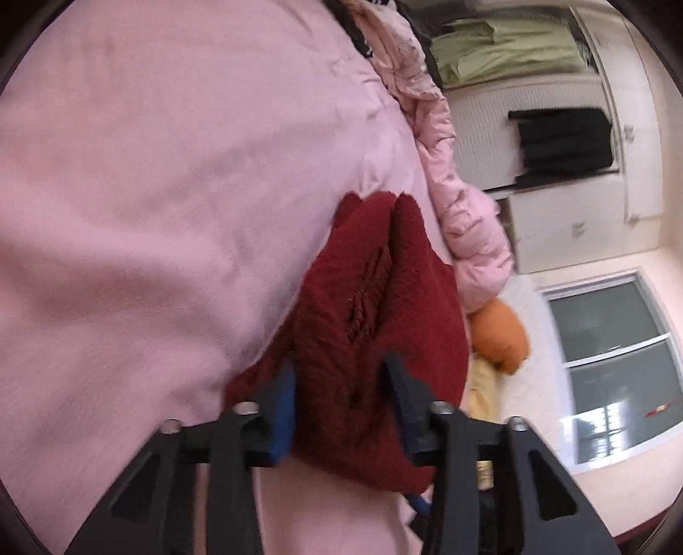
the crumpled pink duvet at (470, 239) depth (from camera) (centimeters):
78.1
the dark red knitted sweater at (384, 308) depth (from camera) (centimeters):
13.9
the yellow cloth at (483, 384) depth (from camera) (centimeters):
91.1
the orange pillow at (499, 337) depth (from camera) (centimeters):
90.0
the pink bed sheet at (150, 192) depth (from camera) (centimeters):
8.3
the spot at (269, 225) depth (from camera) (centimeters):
14.6
